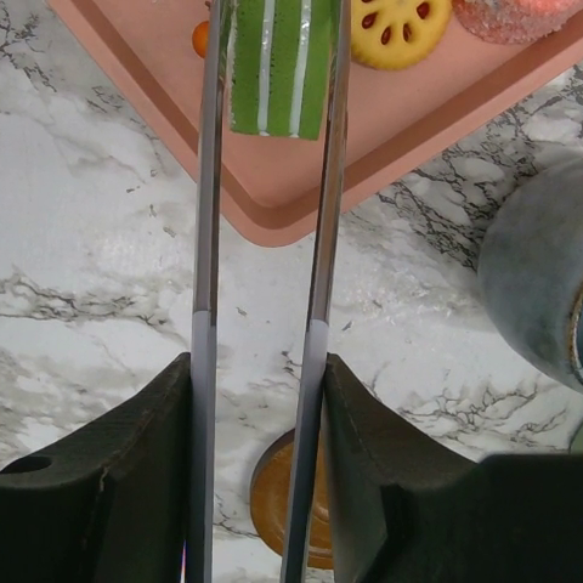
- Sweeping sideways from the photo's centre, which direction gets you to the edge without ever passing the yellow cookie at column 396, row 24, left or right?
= left
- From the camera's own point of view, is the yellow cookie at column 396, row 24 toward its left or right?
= right
